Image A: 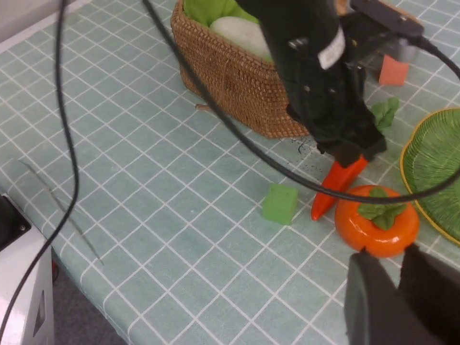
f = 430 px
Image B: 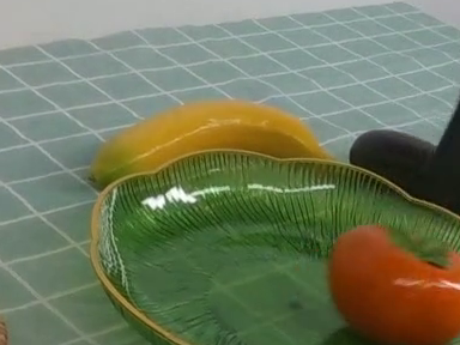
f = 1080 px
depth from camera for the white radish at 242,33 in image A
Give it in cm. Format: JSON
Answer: {"answer_cm": 61.9}
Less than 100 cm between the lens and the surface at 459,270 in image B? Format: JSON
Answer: {"answer": true}
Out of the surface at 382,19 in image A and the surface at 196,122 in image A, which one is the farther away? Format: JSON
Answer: {"answer": "surface at 196,122 in image A"}
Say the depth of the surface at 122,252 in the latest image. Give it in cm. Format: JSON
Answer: {"answer_cm": 65.9}
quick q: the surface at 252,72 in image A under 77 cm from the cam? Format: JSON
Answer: {"answer": true}
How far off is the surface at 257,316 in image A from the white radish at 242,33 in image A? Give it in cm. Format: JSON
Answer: {"answer_cm": 38.3}
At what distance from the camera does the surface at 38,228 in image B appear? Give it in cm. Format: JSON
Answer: {"answer_cm": 70.0}
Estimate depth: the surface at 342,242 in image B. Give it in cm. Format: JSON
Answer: {"answer_cm": 61.6}
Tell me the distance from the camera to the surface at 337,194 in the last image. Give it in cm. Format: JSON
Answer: {"answer_cm": 71.0}
